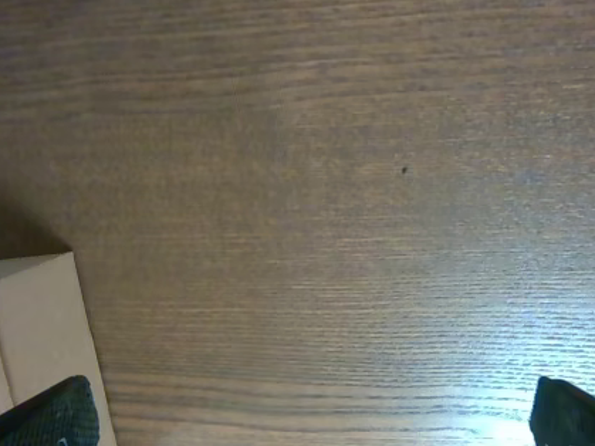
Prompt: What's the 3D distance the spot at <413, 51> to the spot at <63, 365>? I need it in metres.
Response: 0.217 metres

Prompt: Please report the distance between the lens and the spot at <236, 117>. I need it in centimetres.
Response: 21.8 centimetres

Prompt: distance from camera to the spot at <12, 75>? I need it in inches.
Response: 9.1 inches

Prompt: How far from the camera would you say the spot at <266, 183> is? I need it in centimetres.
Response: 22.1 centimetres

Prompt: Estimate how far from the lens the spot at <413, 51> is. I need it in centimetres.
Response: 20.1 centimetres

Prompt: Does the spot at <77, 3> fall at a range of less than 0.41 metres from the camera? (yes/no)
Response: Yes

